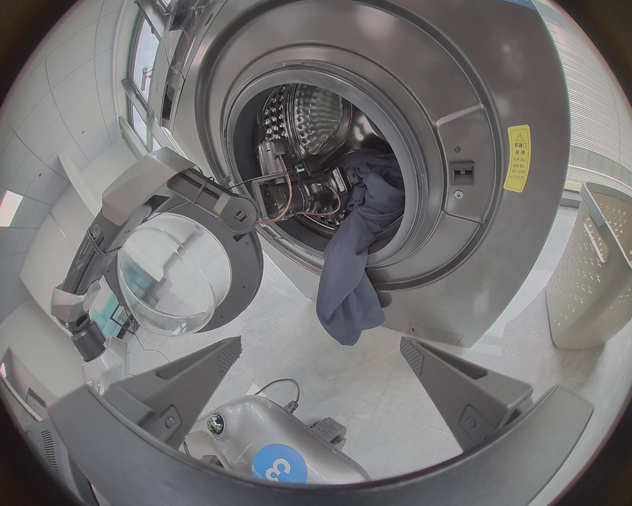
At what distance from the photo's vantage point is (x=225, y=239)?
0.354m

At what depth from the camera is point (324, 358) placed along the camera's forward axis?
0.499m

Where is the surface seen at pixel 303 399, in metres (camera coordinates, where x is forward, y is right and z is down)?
(0.423, -0.041, 0.453)

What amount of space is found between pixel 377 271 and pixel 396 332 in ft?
0.971

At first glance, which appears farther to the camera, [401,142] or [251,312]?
[251,312]

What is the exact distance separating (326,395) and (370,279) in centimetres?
38.2

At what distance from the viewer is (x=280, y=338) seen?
0.628 meters

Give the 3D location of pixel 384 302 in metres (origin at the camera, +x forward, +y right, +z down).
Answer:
(0.359, 0.151, 0.112)

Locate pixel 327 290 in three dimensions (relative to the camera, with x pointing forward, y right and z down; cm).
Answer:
(30.5, 1.9, 6.9)

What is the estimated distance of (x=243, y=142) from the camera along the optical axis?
0.241m

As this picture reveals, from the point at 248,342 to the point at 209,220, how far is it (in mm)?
593

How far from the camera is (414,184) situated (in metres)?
0.143

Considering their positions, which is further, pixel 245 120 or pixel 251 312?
pixel 251 312

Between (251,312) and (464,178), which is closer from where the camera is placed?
(464,178)

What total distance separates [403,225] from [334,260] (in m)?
0.134

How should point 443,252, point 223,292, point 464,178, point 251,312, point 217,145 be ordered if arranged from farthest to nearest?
1. point 251,312
2. point 223,292
3. point 217,145
4. point 443,252
5. point 464,178

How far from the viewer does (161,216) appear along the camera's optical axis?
276 mm

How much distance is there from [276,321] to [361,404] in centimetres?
46.7

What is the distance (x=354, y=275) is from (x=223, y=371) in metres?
0.240

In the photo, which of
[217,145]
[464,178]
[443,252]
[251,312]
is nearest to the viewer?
[464,178]

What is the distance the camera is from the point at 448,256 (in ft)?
0.587

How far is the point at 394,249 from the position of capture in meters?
0.224

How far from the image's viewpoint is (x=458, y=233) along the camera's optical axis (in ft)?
0.491
